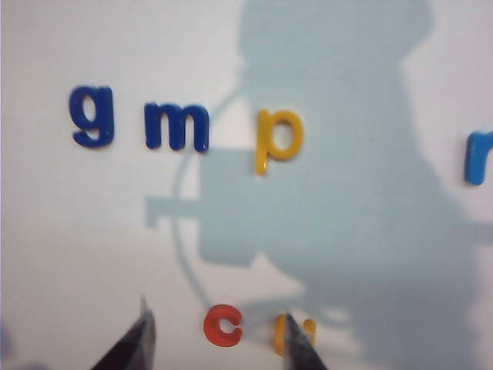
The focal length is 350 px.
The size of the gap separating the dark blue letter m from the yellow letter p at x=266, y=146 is 0.025 meters.
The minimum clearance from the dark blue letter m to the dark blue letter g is 0.020 meters.
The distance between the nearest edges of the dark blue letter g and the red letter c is 0.108 meters.
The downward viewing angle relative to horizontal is 73 degrees.
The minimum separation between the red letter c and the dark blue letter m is 0.089 meters.
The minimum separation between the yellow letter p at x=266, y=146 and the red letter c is 0.080 meters.
